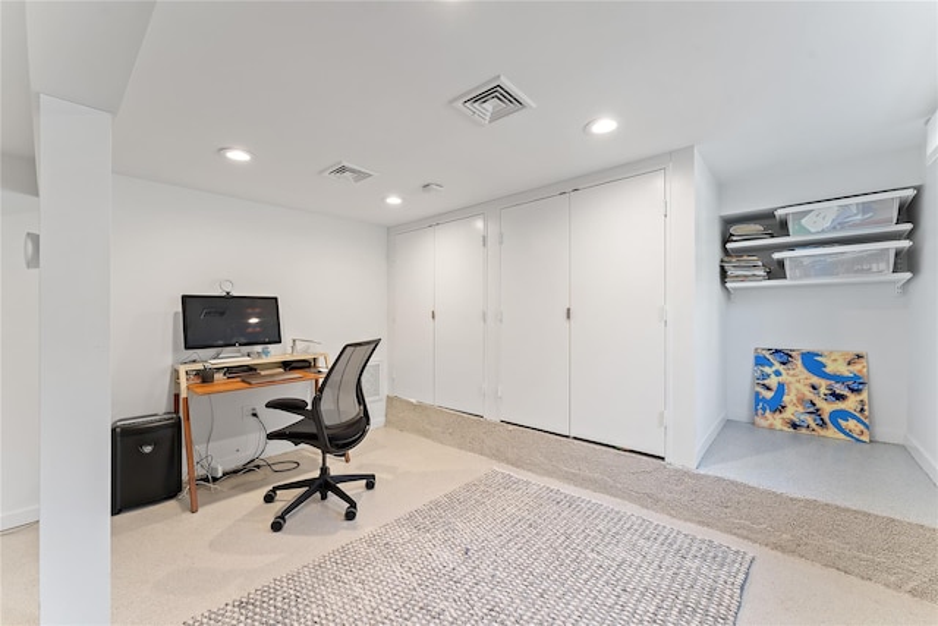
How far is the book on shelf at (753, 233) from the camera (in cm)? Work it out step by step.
Opposite edges: (727, 236), (773, 232)
Real span ≈ 34.5 cm
Span in pixels = √((773 - 727)² + (236 - 232)²) = 46 px
Focal length ≈ 380 px
Depth = focal length · real span / span in pixels = 380 · 34.5 / 46 = 285.0 cm
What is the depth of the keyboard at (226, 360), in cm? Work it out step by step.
Opposite edges: (203, 362), (250, 360)
Real span ≈ 37.4 cm
Span in pixels = √((250 - 203)² + (362 - 360)²) = 47 px
Depth = focal length · real span / span in pixels = 380 · 37.4 / 47 = 302.4 cm
